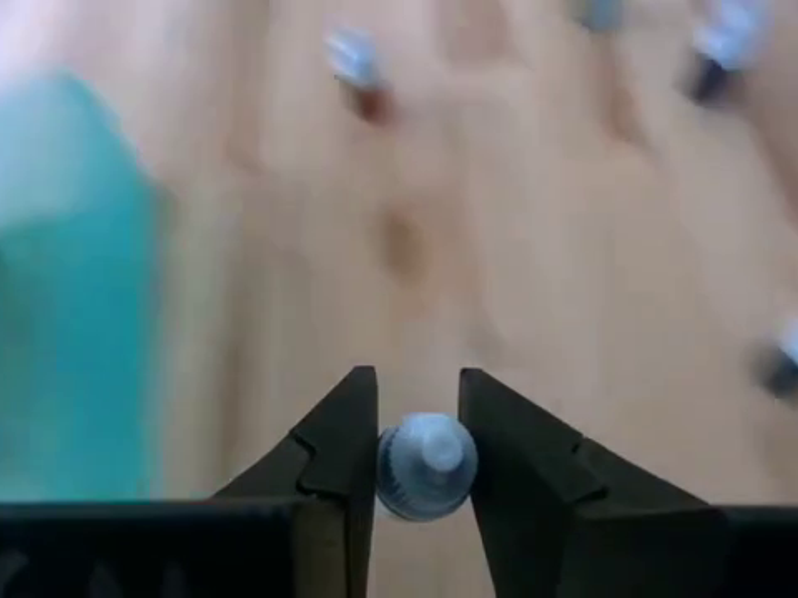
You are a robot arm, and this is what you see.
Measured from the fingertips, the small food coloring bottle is 2.7 centimetres away.
